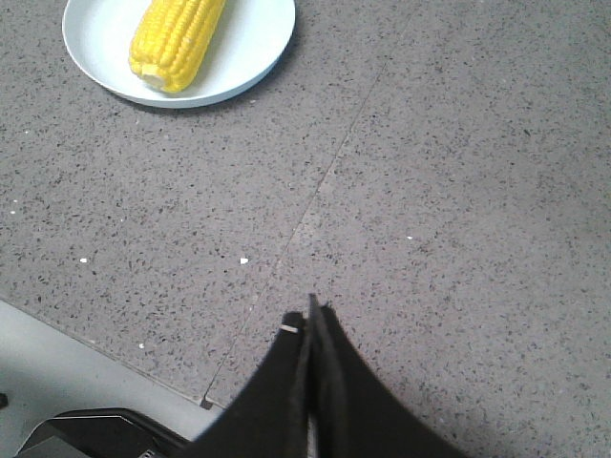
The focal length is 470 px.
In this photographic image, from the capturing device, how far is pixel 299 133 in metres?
0.36

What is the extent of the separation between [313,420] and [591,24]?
46.6 cm

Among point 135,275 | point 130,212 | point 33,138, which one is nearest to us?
point 135,275

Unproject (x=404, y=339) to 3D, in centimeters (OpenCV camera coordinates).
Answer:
(6.2, 7.4, 28.9)

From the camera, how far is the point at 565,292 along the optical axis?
30.7 centimetres

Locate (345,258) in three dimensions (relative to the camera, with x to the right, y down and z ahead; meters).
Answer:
(0.028, 0.027, 0.312)

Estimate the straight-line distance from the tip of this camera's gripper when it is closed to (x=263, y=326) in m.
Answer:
0.18

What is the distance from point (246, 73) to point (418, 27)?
160 mm

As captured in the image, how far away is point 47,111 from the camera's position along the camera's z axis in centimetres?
35.8

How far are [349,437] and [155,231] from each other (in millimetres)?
273

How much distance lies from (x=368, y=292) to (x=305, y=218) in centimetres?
6.6

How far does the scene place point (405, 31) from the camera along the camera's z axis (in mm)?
409

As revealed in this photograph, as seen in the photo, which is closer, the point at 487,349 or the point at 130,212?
the point at 487,349

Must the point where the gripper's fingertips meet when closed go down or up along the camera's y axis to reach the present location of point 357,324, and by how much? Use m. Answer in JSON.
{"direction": "down", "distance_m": 0.035}

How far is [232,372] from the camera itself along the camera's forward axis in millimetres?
277

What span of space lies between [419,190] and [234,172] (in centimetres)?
13.4

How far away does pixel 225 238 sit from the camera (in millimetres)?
316

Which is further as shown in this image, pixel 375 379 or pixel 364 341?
pixel 364 341

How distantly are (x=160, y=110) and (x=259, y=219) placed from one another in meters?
0.12

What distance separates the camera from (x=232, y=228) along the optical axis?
0.32m

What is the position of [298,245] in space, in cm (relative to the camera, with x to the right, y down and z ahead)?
(-0.3, 1.9, 31.5)

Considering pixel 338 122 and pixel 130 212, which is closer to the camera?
pixel 130 212

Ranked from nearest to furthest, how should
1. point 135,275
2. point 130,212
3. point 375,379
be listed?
point 375,379, point 135,275, point 130,212

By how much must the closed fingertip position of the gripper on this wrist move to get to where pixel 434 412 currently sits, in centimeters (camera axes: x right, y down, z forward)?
(7.3, 7.9, 15.4)

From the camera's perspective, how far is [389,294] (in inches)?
11.88

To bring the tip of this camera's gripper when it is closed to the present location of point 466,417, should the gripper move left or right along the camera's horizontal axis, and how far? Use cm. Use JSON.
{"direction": "right", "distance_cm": 9.0}

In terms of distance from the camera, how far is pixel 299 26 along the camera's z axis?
1.337ft
